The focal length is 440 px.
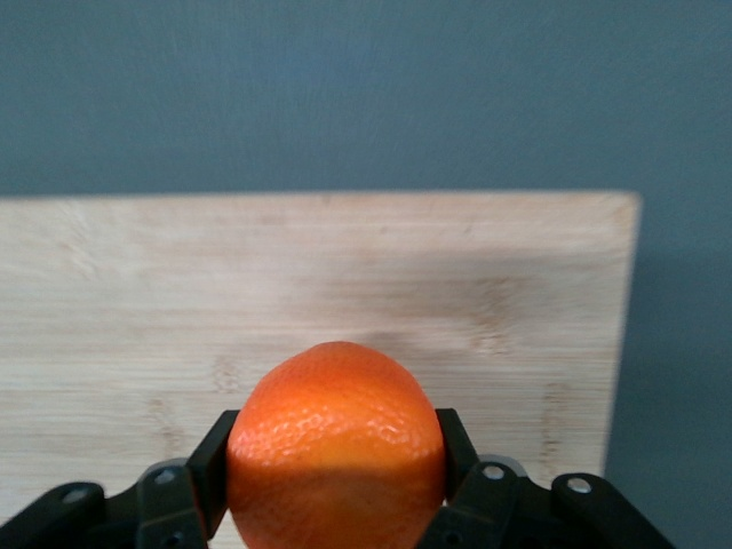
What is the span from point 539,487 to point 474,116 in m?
0.143

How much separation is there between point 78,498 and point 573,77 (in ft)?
0.714

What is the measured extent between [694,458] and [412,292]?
172 millimetres

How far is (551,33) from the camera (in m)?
0.178

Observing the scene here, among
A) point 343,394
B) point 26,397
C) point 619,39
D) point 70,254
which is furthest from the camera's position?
point 26,397

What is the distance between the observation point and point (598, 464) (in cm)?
21.3

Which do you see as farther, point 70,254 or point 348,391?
point 70,254

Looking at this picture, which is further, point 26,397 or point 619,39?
point 26,397

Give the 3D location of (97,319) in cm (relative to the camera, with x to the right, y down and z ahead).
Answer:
(-12.7, 1.9, 20.6)

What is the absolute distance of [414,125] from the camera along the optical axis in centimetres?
18.9

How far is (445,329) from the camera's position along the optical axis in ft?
0.651

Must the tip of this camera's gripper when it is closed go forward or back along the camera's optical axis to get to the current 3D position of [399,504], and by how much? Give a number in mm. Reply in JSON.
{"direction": "back", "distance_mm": 48}

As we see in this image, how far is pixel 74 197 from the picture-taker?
20.3 cm

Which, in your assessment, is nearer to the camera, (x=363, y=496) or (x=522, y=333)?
(x=363, y=496)

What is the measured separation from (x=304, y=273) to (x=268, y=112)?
7.1 cm

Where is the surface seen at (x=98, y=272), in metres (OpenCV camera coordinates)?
(-0.123, -0.003, 0.200)

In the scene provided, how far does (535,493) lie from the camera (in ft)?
0.361

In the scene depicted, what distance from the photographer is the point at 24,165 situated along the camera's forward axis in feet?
0.657

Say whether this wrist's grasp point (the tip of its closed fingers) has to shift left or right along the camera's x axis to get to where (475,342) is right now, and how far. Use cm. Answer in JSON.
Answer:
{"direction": "right", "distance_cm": 5.8}

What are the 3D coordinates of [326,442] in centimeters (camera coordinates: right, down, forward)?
(-1.1, 4.2, 11.5)

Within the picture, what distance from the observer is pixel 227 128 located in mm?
193

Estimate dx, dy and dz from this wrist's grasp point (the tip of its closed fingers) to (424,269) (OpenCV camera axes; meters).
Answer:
(0.034, -0.067, 0.028)

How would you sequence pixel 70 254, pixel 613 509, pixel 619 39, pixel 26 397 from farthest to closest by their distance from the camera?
pixel 26 397, pixel 70 254, pixel 619 39, pixel 613 509

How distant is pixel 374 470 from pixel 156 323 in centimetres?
13.8

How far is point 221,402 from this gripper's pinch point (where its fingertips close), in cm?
7.9

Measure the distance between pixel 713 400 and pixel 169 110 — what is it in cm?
28.9

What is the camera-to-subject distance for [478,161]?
19.2 cm
